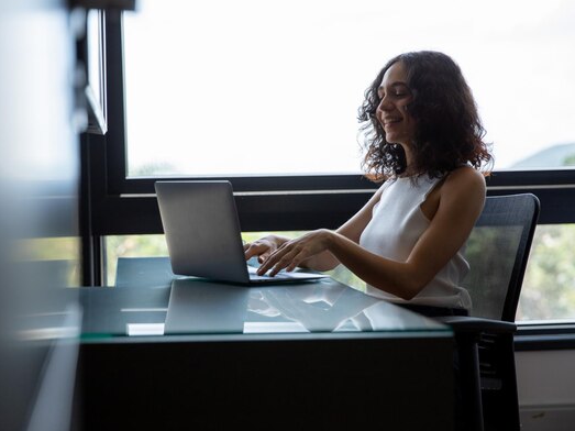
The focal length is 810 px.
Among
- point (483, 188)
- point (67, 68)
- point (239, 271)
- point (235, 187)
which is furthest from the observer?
point (235, 187)

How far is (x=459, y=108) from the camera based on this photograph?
2085mm

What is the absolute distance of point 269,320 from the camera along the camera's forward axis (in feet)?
3.35

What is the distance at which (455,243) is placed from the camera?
72.3 inches

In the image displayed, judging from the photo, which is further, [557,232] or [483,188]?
[557,232]

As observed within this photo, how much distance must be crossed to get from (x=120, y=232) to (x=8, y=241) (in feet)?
7.07

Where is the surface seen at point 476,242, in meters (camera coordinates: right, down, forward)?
(0.47, 0.07, 2.00)

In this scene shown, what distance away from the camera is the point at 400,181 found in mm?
2164

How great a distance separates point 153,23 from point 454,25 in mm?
1010

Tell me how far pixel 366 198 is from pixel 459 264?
0.70m

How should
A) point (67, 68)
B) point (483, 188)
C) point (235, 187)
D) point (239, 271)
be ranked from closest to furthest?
point (67, 68)
point (239, 271)
point (483, 188)
point (235, 187)

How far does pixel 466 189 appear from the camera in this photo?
1.90 meters

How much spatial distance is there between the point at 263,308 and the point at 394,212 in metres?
0.95

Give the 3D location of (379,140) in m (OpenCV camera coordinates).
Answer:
(0.27, -0.22, 2.34)

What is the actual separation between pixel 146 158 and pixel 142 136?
73 mm

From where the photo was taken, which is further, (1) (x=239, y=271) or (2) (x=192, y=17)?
(2) (x=192, y=17)

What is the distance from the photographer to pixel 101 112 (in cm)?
133

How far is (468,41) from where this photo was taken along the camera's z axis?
2.75 meters

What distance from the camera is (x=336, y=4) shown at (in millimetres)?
2719

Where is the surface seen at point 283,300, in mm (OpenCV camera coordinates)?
(-7, 136, 1299)

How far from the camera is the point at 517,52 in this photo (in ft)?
9.07

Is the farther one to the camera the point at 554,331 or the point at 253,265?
the point at 554,331

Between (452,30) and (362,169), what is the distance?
25.8 inches
